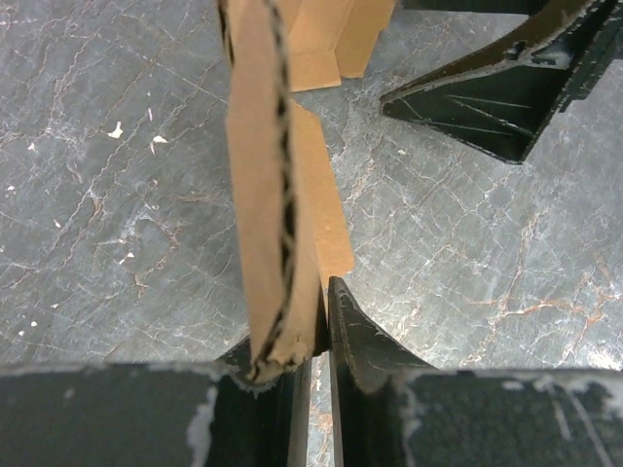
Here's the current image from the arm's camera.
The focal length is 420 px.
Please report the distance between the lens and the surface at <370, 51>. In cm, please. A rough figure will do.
29 cm
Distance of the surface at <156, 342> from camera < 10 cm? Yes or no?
No
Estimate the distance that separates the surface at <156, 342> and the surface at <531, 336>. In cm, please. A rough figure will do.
25 cm
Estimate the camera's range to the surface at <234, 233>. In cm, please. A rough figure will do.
26 cm
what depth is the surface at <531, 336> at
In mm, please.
285 mm
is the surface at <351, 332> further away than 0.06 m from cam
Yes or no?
Yes
